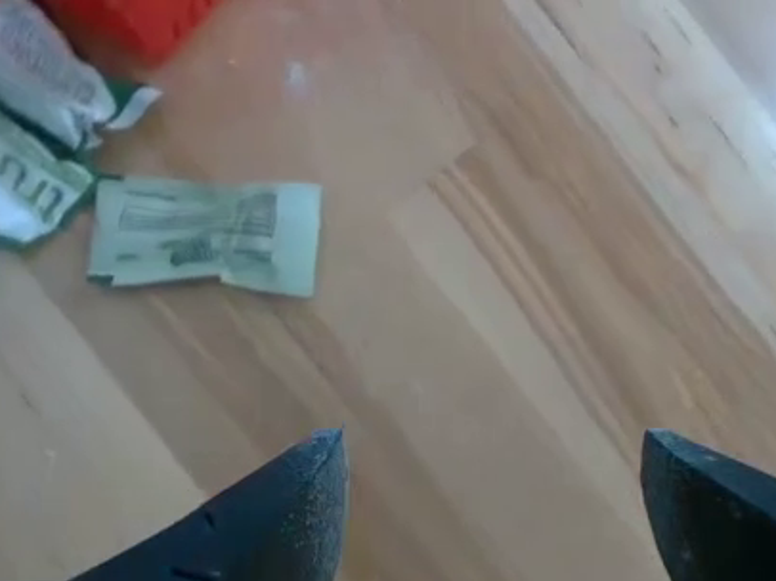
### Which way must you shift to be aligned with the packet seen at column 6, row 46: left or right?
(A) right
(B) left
(B)

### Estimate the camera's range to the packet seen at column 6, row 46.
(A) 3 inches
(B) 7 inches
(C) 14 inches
(B)

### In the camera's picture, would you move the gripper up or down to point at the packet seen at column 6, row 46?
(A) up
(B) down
(A)

